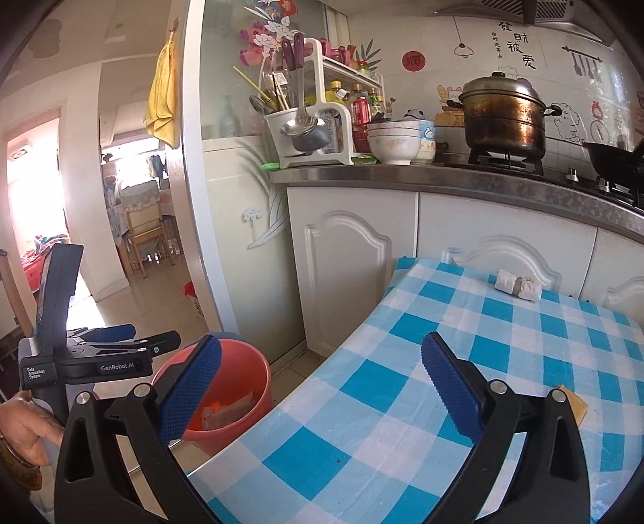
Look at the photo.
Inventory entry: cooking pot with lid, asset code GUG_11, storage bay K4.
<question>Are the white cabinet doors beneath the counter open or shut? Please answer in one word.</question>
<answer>Shut</answer>
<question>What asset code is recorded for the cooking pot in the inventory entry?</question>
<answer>GUG_11</answer>
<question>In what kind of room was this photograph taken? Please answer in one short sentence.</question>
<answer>The photograph was taken in a kitchen.</answer>
<question>which one closer to camera, the blue-and-white checked tablecloth at pixel x=362, y=403 or the white cabinet doors at pixel x=345, y=277?</question>
<answer>The blue-and-white checked tablecloth</answer>
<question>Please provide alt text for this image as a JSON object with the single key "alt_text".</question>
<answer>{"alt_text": "A gripper held over a table with a blue-and-white checked cloth, with a stove, a pot and white cabinets behind it."}</answer>
